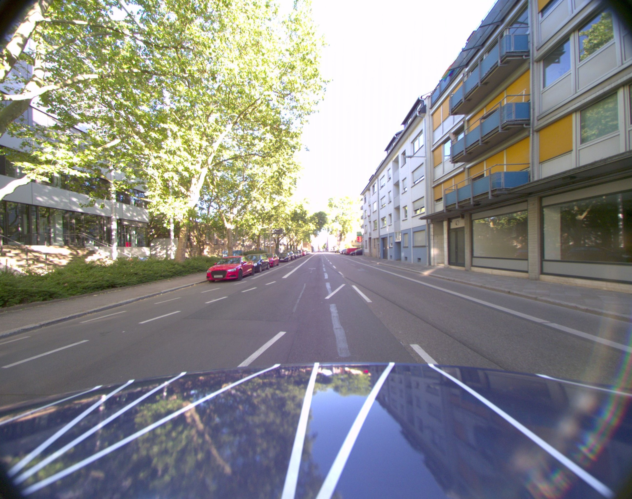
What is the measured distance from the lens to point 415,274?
1466 cm

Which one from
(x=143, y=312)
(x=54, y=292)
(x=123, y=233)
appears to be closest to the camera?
(x=143, y=312)

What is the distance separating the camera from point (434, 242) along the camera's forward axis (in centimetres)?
1691

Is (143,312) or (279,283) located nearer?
(143,312)

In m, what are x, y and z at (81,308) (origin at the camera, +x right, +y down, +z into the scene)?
(-7.52, 1.80, 7.07)

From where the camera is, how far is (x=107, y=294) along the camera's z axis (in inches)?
353

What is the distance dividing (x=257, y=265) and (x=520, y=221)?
55.4 feet

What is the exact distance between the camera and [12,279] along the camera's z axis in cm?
739

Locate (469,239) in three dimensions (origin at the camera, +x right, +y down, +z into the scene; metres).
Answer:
(8.84, -0.71, 12.87)

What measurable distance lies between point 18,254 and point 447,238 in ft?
84.2

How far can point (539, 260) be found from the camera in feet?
29.0

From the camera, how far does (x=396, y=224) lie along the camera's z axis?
1000 inches

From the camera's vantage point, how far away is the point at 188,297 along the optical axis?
8.95m

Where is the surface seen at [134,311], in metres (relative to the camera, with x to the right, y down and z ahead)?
(-5.69, 1.87, 6.92)

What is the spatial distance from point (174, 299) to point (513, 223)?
1762cm

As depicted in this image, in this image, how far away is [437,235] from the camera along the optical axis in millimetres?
16805

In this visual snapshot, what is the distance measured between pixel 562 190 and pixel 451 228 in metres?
6.99

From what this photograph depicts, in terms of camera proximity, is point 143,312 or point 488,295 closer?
point 143,312

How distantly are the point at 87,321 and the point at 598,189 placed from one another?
15.7 metres

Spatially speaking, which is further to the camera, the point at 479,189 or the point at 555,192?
the point at 479,189

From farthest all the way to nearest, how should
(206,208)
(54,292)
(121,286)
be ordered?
(206,208) → (121,286) → (54,292)

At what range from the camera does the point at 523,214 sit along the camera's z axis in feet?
32.3

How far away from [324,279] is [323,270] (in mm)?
5410
